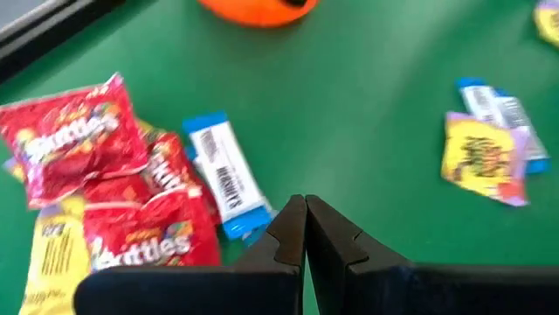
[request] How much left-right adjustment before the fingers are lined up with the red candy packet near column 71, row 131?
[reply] About 15.2 cm left, I think.
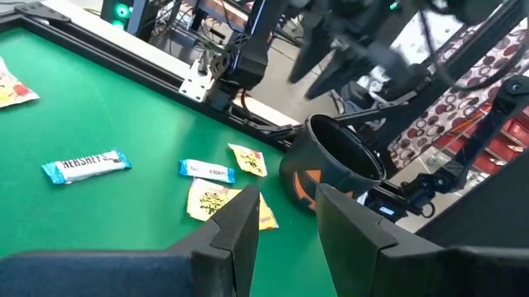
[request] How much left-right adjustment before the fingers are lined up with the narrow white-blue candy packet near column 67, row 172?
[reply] About 24.5 cm left, I think.
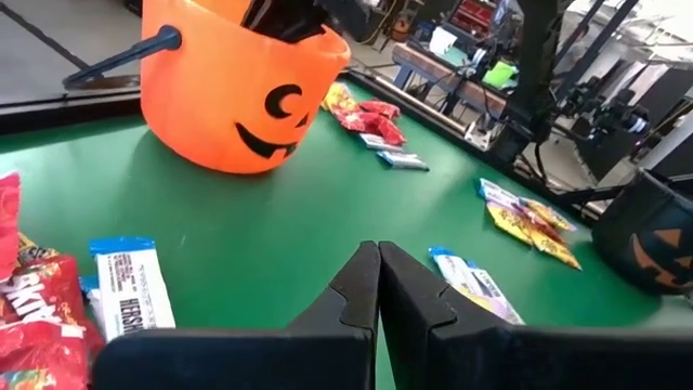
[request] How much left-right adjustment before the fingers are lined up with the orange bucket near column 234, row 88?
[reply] About 9.3 cm left, I think.
